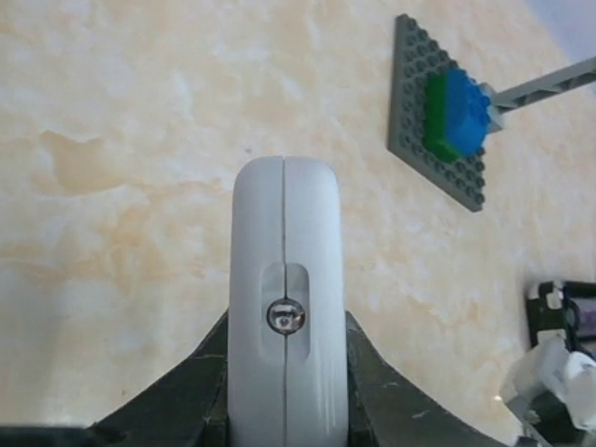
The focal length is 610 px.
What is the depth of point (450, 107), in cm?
47.0
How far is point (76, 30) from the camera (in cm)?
28.8
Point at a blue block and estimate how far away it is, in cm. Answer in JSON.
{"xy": [467, 118], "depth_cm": 45.8}
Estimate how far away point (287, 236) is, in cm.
8.7
